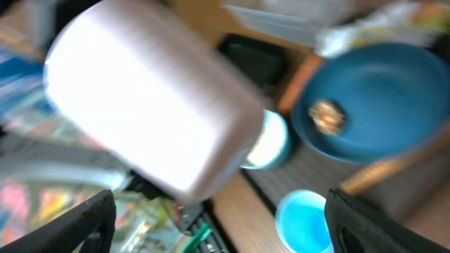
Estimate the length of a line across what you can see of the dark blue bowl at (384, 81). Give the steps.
Actual size ≈ 17.8 cm
Opposite edges: (357, 49), (388, 156)
Apparent size = √((388 − 357)² + (156 − 49)²) = 111 px
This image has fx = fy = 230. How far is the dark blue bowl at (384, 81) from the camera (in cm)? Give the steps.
Depth = focal length × actual size / apparent size = 230 × 17.8 / 111 = 36.9 cm
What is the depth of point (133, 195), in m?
0.446
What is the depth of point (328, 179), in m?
0.361
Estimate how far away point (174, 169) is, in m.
0.088
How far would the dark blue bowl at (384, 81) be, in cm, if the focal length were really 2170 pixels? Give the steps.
Depth = focal length × actual size / apparent size = 2170 × 17.8 / 111 = 348.0 cm
